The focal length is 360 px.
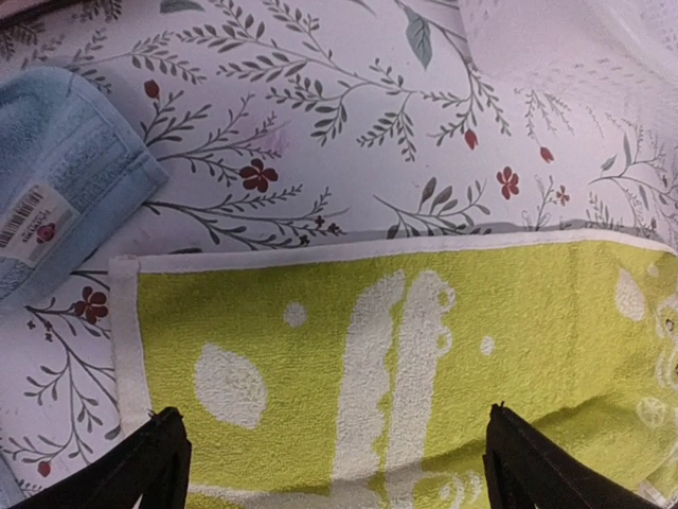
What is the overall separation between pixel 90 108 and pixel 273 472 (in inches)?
6.74

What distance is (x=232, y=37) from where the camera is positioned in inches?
5.63

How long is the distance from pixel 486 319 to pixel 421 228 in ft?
0.191

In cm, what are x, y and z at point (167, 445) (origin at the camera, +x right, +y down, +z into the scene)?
(-4.5, 5.2, 7.9)

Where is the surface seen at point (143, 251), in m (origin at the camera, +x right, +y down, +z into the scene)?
(-0.078, 0.001, 0.133)

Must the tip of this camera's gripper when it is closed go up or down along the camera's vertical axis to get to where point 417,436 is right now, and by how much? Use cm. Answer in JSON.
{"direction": "down", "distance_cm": 4.0}

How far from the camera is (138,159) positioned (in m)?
0.123

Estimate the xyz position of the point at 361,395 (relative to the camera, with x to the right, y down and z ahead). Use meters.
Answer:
(0.012, 0.065, 0.153)

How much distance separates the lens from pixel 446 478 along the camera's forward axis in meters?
0.148

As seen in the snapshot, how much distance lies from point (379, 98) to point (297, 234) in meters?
0.075

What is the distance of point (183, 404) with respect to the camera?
0.134 metres

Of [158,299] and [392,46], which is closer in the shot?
[158,299]

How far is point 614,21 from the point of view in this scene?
0.068 m

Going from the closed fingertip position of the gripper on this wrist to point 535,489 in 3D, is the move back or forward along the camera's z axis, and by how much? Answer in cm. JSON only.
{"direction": "back", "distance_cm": 3.2}

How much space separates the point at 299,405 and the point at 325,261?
6.3cm

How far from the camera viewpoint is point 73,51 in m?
0.124

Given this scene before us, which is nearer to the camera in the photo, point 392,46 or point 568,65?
point 568,65

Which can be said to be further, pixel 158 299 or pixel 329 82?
pixel 329 82

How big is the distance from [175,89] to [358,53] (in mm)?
87

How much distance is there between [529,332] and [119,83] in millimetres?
240

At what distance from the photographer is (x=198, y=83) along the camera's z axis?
0.139 meters

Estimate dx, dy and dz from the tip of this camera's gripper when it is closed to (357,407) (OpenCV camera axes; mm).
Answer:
(9, 20, 59)

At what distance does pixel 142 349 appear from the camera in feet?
0.429

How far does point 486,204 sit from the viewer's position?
0.171 metres

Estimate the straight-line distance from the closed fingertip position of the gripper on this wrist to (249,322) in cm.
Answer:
6.4
